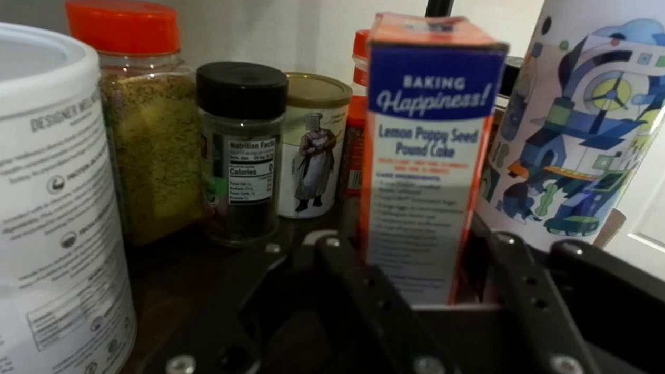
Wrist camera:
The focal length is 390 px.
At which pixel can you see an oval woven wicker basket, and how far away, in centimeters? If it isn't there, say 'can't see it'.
can't see it
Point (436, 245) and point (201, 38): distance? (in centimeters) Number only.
39.6
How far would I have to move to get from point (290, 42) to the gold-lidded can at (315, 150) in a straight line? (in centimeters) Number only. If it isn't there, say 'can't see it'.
28.0
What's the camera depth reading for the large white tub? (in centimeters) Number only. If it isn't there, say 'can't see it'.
12.5
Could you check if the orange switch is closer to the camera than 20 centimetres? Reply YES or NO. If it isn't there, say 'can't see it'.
can't see it
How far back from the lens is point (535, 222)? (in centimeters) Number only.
22.4
